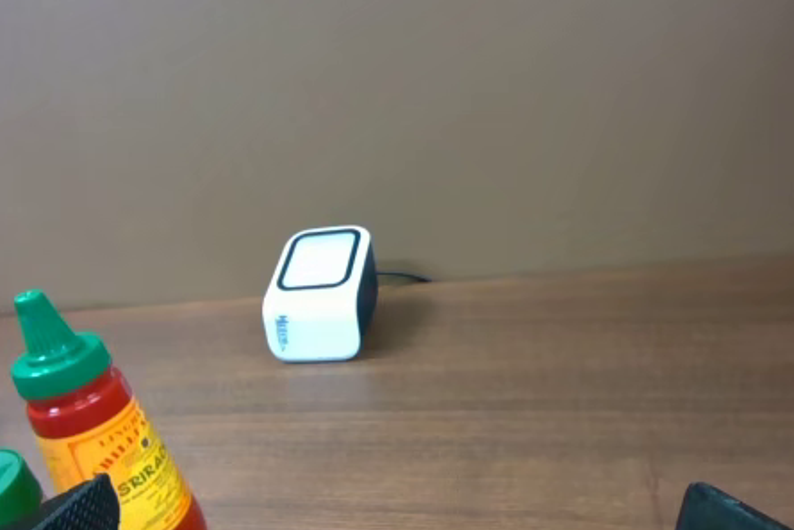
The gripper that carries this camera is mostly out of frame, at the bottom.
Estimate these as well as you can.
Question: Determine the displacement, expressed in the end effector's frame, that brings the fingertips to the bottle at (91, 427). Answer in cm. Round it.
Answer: Left 14cm, down 9cm and forward 14cm

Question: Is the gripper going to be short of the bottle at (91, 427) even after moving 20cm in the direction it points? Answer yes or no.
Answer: No

